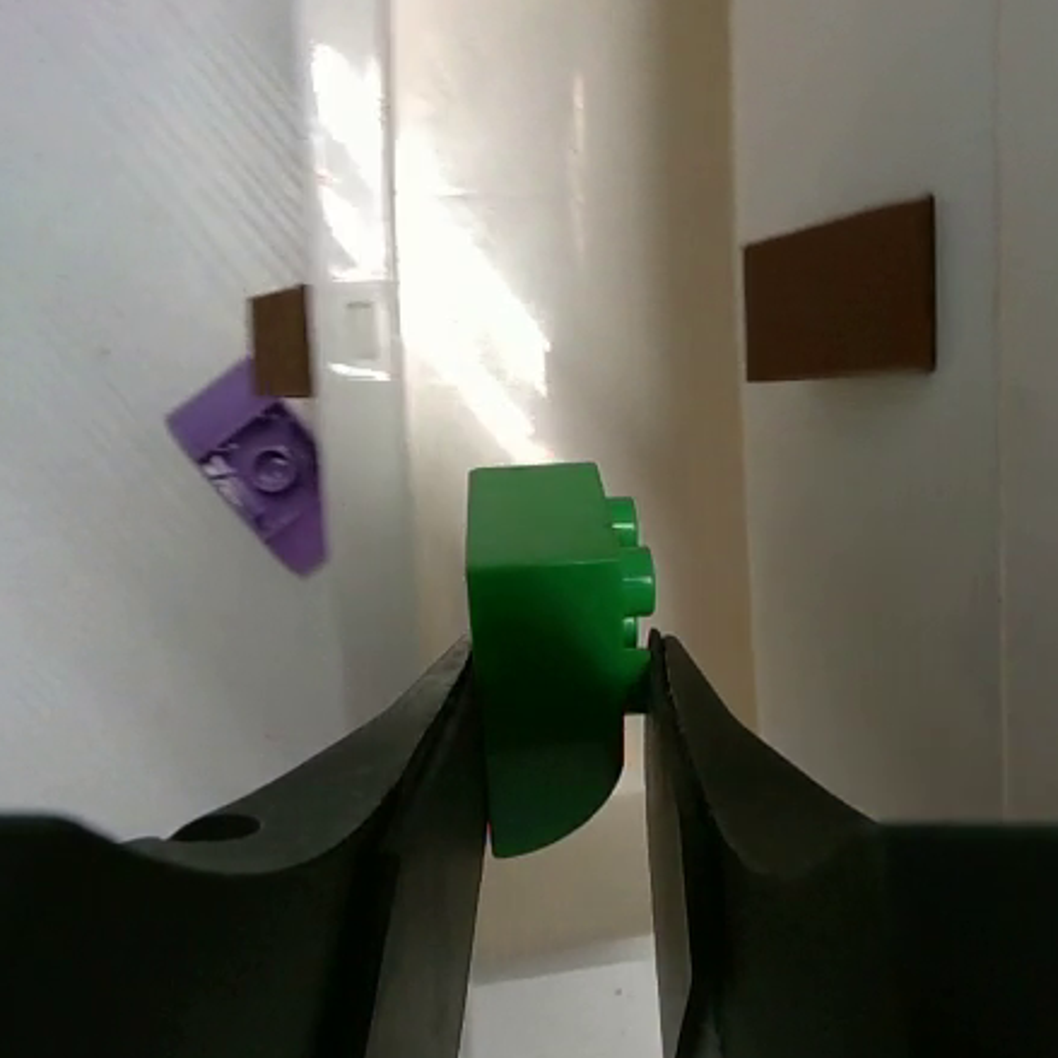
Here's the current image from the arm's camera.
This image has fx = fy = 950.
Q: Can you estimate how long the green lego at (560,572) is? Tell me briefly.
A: Maybe 2.1 inches.
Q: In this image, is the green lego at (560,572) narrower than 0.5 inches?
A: No.
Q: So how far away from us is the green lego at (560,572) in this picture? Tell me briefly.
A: 4.8 inches.
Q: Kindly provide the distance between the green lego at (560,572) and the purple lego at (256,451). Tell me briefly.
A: Looks like 7.3 inches.
